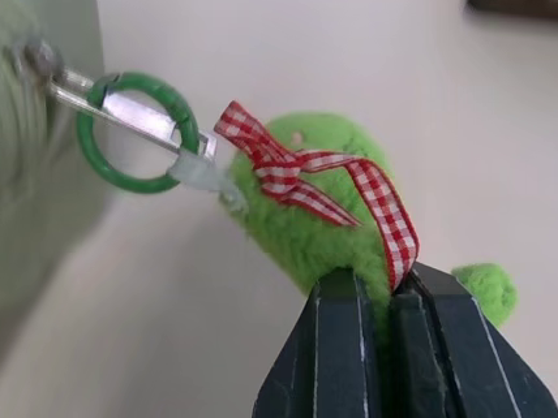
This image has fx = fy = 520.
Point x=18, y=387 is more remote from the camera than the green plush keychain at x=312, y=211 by 7.8 centimetres.
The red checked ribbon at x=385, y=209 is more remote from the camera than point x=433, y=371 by 2.8 centimetres.
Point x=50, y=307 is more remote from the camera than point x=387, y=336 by 10.9 centimetres.
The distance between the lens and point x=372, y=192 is 9.2 centimetres.
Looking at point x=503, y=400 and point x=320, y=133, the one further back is point x=320, y=133.
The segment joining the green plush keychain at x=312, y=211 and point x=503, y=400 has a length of 4.8 centimetres.
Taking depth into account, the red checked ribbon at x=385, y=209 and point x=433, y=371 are 3.5 centimetres apart.
